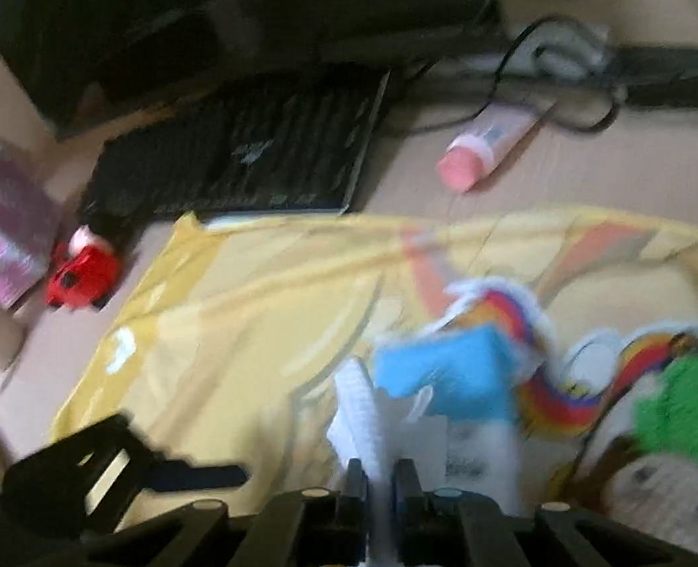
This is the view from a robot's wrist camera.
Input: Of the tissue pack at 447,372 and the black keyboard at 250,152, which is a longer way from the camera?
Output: The black keyboard.
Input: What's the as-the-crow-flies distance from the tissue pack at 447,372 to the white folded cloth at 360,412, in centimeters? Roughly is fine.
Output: About 8 cm.
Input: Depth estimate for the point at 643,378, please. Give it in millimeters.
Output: About 204 mm.
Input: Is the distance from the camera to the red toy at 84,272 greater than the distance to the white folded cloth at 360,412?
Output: Yep.
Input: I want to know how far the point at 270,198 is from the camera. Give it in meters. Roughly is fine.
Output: About 0.39 m.
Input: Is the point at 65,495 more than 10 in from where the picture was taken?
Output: Nope.
